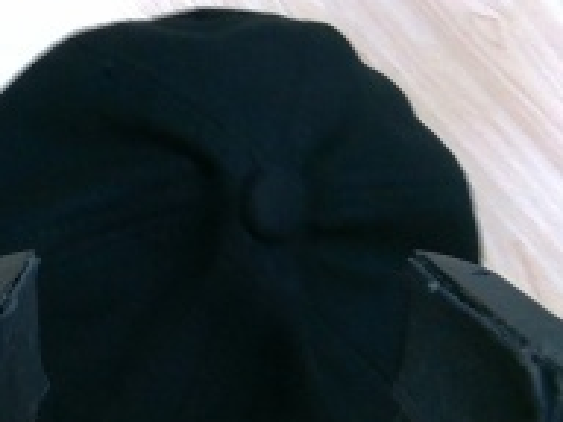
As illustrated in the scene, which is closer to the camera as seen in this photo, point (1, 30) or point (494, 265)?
point (1, 30)

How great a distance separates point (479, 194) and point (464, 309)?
0.214m

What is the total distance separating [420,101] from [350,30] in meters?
0.043

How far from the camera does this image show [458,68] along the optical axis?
0.299m

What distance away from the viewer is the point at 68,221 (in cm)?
17.9

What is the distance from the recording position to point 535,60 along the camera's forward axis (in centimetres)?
31.1

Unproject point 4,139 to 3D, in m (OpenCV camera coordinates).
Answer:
(-0.084, -0.022, 0.184)

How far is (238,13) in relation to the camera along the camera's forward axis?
0.860 ft

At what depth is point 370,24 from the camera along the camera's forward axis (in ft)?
0.953

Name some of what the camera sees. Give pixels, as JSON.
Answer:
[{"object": "black cap", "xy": [194, 300]}]

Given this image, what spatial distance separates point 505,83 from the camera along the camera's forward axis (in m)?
0.304

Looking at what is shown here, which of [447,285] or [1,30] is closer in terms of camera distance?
[447,285]

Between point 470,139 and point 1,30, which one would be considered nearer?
point 1,30

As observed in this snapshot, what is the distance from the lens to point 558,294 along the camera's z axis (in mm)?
293

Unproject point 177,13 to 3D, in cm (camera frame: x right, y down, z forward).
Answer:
(-4.2, -8.0, 25.9)

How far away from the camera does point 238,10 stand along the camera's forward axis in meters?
0.266
